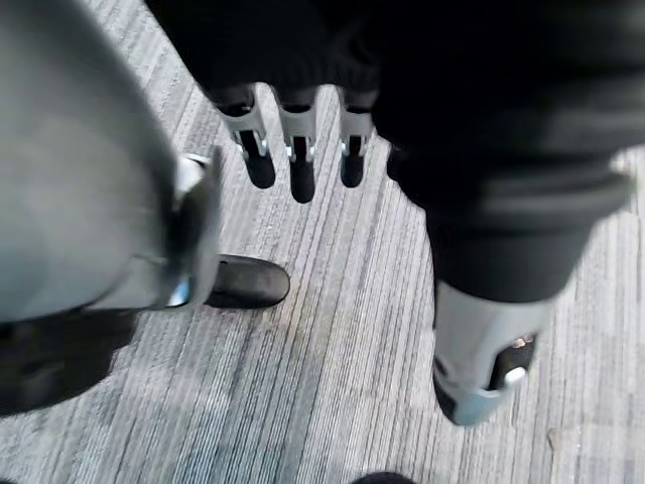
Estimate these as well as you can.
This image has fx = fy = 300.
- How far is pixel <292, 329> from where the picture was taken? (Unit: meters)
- 0.396 m
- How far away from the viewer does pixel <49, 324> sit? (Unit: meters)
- 0.106 m
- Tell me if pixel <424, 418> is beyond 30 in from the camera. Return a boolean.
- false
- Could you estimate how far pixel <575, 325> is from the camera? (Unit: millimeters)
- 500 mm
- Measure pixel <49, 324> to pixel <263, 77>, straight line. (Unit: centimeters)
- 11.1 cm
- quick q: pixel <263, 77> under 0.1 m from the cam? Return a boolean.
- true
